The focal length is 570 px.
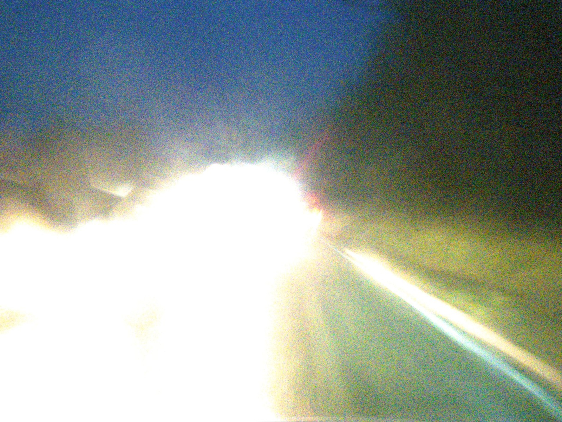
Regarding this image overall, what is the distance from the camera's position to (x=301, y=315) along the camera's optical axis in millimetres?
8227

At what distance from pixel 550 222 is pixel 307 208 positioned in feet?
51.9

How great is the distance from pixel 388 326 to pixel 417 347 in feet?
3.67

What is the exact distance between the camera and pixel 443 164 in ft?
82.2

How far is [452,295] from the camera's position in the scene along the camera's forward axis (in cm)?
902

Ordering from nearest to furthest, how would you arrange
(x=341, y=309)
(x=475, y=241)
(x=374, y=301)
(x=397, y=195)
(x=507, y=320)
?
(x=507, y=320) → (x=341, y=309) → (x=374, y=301) → (x=475, y=241) → (x=397, y=195)

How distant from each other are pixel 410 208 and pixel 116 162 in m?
18.4

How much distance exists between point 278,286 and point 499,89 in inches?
453

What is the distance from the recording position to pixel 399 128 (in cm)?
3239

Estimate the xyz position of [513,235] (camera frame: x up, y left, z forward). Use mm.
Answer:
(-506, -5085, 12241)

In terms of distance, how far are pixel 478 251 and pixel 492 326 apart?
226 inches

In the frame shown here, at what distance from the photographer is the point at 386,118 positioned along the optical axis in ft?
117

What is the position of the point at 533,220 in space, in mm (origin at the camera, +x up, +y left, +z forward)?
(-209, -5720, 12673)

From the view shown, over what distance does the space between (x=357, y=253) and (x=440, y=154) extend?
986cm

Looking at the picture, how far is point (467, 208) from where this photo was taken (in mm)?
18813

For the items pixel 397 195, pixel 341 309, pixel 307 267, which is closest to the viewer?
pixel 341 309

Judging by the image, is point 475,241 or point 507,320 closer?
point 507,320

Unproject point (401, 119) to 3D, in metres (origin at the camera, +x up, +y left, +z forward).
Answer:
(5.07, -6.99, 32.60)

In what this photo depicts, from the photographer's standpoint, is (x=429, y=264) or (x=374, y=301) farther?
(x=429, y=264)

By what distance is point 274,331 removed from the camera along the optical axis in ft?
23.7

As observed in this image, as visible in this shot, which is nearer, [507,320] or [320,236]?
[507,320]

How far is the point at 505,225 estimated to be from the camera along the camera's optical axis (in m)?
13.6

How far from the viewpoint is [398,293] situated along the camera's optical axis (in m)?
10.7
